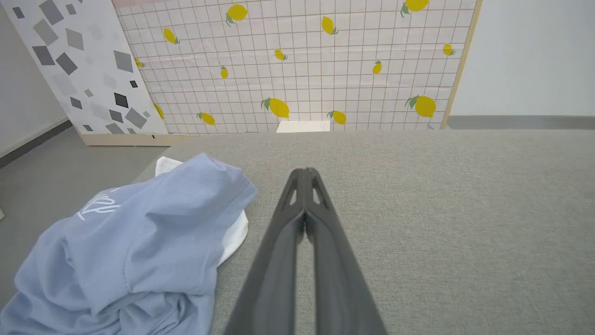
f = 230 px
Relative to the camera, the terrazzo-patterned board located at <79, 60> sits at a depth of 95.2 centimetres.
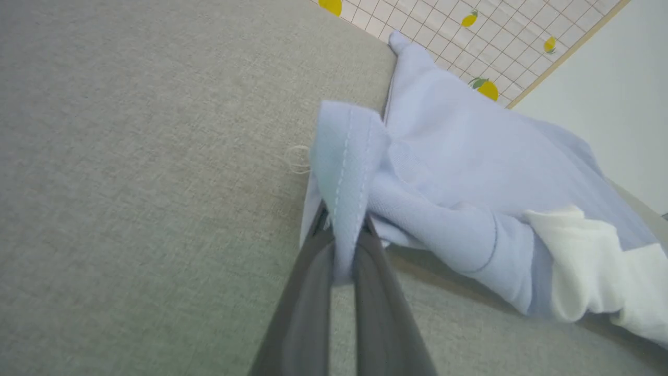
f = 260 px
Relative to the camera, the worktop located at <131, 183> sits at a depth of 12.6 centimetres.
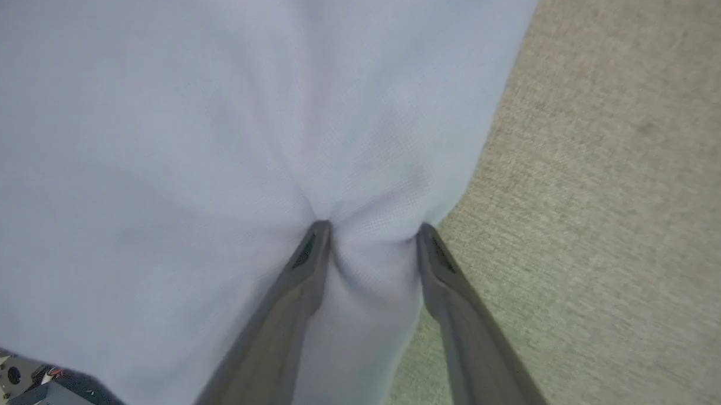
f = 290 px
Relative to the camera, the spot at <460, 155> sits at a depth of 10.0 centimetres.
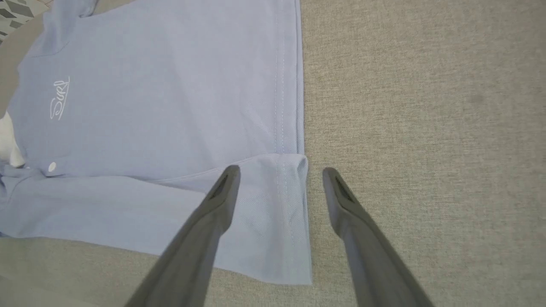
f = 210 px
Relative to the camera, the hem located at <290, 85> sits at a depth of 17.4 centimetres.
